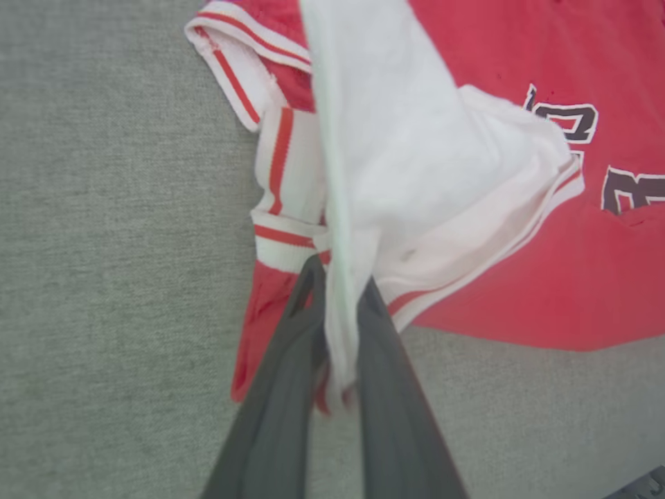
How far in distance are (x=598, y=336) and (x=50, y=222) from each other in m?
0.275

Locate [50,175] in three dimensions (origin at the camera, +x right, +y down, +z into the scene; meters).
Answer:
(-0.108, -0.028, 0.132)

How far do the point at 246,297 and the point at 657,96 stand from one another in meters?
0.310

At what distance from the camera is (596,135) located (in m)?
0.198

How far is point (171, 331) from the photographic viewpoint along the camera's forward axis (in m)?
0.136

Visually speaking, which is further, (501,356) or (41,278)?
(501,356)

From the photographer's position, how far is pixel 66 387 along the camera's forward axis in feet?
0.413

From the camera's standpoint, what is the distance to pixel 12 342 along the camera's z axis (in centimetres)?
12.3

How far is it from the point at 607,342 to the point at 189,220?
0.237 m

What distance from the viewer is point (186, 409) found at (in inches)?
5.30

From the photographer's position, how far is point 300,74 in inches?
6.07

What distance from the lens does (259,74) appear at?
0.497 feet

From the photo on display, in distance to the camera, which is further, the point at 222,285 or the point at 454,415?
the point at 454,415

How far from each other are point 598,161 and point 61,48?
284 millimetres

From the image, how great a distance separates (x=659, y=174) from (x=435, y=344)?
202mm

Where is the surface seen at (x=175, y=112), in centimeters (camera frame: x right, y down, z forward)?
(-6.7, -5.8, 14.6)

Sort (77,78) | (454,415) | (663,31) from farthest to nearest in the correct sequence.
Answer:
(663,31) → (454,415) → (77,78)

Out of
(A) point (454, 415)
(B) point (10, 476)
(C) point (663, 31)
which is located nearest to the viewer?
(B) point (10, 476)

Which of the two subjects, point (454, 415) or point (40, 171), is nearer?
point (40, 171)

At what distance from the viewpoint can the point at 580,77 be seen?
201 mm

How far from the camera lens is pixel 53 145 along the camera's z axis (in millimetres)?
134

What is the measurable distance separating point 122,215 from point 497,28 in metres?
0.217

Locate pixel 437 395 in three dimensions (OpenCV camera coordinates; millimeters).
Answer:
(51, 70, 164)
